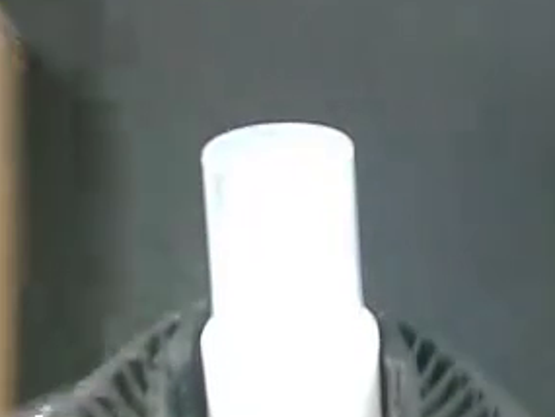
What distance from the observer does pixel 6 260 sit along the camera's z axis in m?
0.290

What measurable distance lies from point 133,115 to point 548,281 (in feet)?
0.505

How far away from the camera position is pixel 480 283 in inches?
11.87

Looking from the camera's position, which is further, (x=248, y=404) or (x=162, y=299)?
(x=162, y=299)

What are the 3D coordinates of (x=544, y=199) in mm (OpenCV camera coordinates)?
(94, -3, 305)

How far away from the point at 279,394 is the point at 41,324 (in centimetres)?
19.1

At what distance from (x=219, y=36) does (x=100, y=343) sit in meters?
0.111

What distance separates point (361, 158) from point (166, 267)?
76mm

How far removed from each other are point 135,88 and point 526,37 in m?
0.139

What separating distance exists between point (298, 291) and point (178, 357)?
20 mm

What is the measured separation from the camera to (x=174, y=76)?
0.304 metres

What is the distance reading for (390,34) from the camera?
308 mm

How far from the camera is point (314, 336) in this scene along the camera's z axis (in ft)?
0.387

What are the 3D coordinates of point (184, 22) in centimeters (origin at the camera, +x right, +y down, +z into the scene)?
(-3.2, -6.4, 30.6)

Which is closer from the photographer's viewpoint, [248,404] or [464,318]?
[248,404]

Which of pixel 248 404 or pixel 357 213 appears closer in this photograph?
pixel 248 404

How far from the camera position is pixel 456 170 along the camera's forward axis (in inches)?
11.97

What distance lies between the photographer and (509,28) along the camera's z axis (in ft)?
1.019

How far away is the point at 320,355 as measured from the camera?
0.118 metres

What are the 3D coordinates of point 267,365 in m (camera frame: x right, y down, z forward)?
(-0.001, 0.021, 0.118)

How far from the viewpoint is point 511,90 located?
30.8 cm
